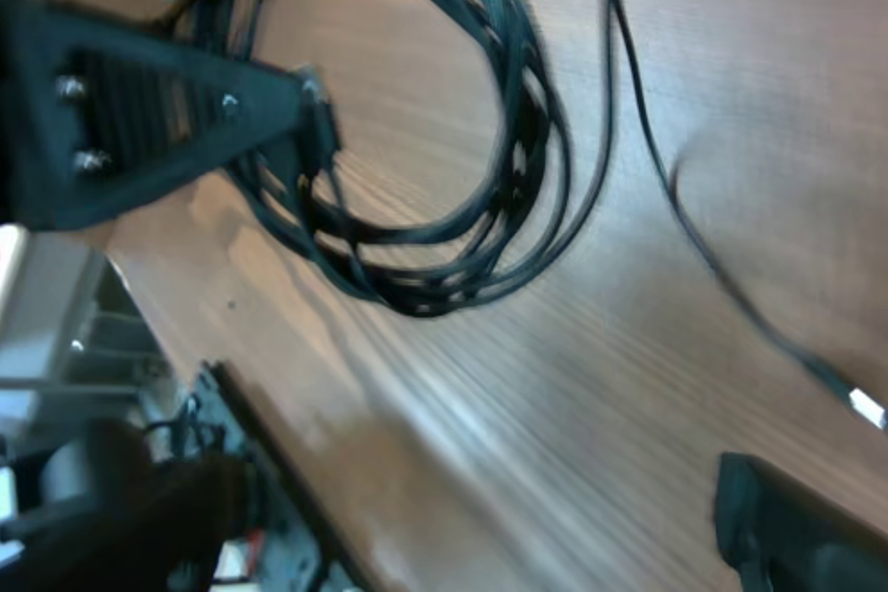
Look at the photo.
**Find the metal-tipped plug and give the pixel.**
(869, 408)

